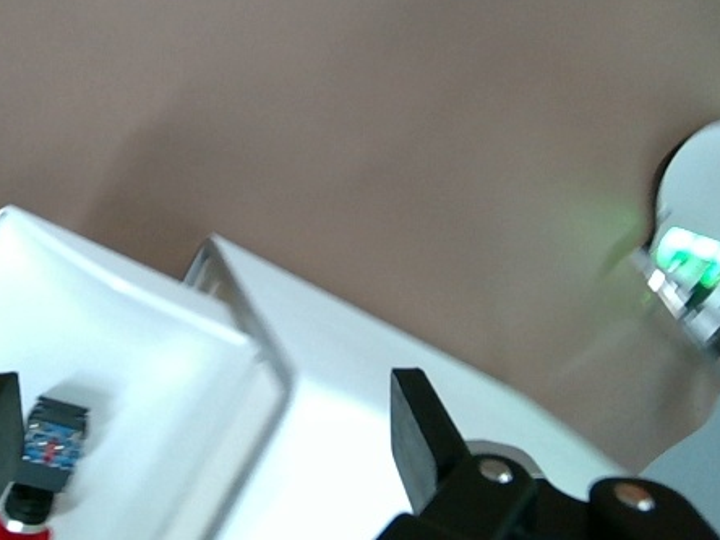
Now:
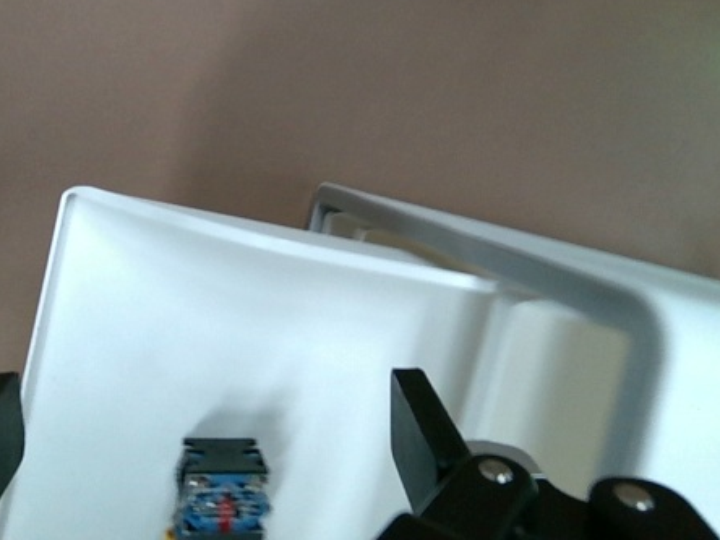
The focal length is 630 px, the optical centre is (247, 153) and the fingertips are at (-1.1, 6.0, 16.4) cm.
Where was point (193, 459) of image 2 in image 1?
[39, 410]
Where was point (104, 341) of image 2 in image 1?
[1, 316]
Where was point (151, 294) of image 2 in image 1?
[42, 294]
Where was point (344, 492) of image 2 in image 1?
[143, 459]
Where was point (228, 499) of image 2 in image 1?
[55, 442]
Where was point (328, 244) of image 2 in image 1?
[169, 293]
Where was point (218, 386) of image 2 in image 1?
[71, 367]
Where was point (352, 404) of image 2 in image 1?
[163, 403]
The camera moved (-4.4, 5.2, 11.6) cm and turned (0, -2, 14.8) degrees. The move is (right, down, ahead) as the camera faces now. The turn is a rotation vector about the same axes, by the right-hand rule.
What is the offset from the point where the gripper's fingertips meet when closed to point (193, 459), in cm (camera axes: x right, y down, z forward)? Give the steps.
Match in image 1: (39, 410)
Lens distortion: small
Corrected for the turn = (39, 410) rotated by (0, 2, -14.8) degrees = (134, 449)
Disparity in x = 134 − 193 = -59 px
Pixels from centre = 134 − 247 = -113 px
Depth = (focal length × move right − pixels from centre × move ahead) ÷ disparity = (630 × (-4.4) − (-113) × 11.6) ÷ (-59) = (-2772 − (-1310.8)) ÷ (-59) = -1461.2 ÷ (-59) = 24.8 cm
Right of the camera = (x − centre x) × depth ÷ focal length = (193 − 247) × 24.8 ÷ 630 = -2.1 cm
Down from the camera = (y − centre y) × depth ÷ focal length = (459 − 153) × 24.8 ÷ 630 = 12.0 cm
Offset = (right, down, depth) − fingertips = (-2.1, 12.0, 24.8) − (-1.1, 6.0, 16.4) = (-1.0, 6.0, 8.4) cm
Would closing now pinch that exact spot? no
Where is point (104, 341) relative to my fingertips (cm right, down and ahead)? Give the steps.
Match in image 1: (1, 316)
Lens distortion: small
Corrected for the turn = (1, 316) rotated by (0, 2, -14.8) degrees = (75, 368)
Disparity in x = 75 − 104 = -29 px
Pixels from centre = 75 − 247 = -172 px
Depth = (focal length × move right − pixels from centre × move ahead) ÷ disparity = (630 × (-4.4) − (-172) × 11.6) ÷ (-29) = (-2772 − (-1995.2)) ÷ (-29) = -776.8 ÷ (-29) = 26.8 cm
Right of the camera = (x − centre x) × depth ÷ focal length = (104 − 247) × 26.8 ÷ 630 = -6.1 cm
Down from the camera = (y − centre y) × depth ÷ focal length = (341 − 153) × 26.8 ÷ 630 = 8.0 cm
Offset = (right, down, depth) − fingertips = (-6.1, 8.0, 26.8) − (-1.1, 6.0, 16.4) = (-5.0, 2.0, 10.4) cm
Would closing now pinch that exact spot? no
